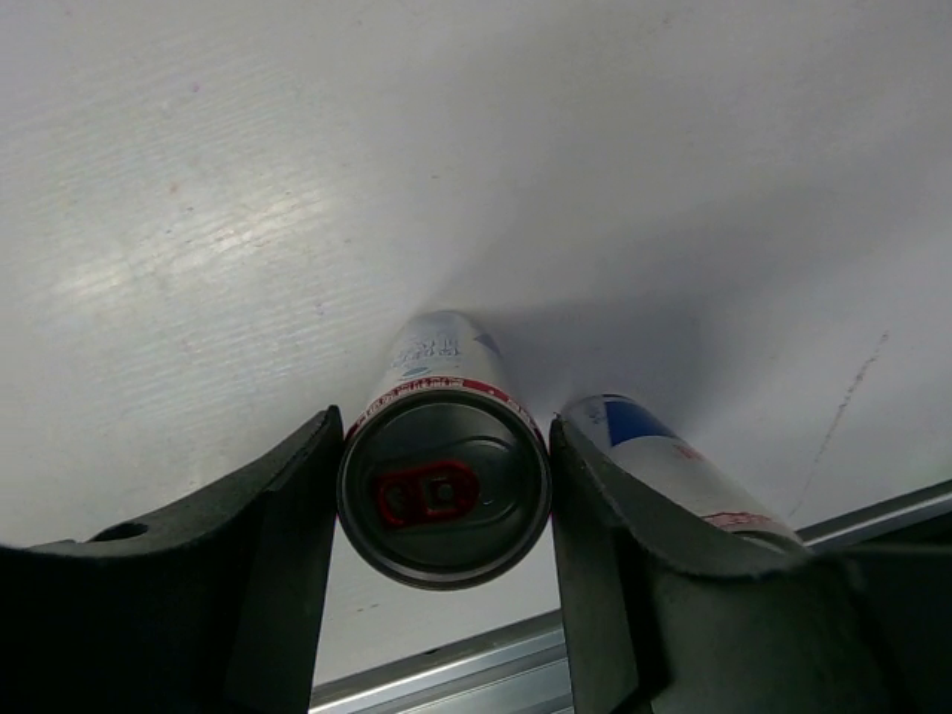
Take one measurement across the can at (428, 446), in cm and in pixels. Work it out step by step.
Physical size ≈ 4.7 cm
Endpoints: (362, 413), (549, 507)
Apparent size = sqrt((549 - 362)^2 + (507 - 413)^2) = 209 px
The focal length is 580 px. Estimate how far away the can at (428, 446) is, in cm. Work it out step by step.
Depth = focal length * physical size / apparent size = 580 * 4.7 / 209 = 13.0 cm
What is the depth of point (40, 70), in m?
0.235
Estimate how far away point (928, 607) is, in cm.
3.1
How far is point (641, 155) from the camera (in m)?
0.251
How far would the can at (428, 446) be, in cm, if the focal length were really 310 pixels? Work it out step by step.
Depth = focal length * physical size / apparent size = 310 * 4.7 / 209 = 7.0 cm
